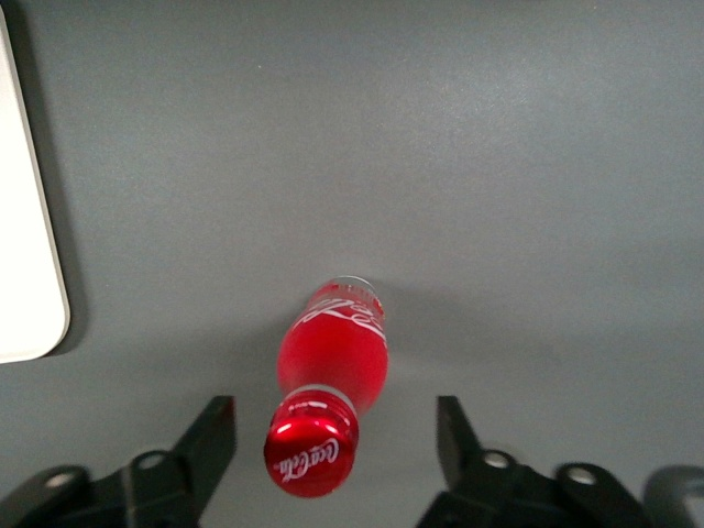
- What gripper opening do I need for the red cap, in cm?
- approximately 2.6 centimeters
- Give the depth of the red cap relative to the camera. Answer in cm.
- approximately 12.1 centimeters
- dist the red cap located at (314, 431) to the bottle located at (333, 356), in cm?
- approximately 4.7 centimeters
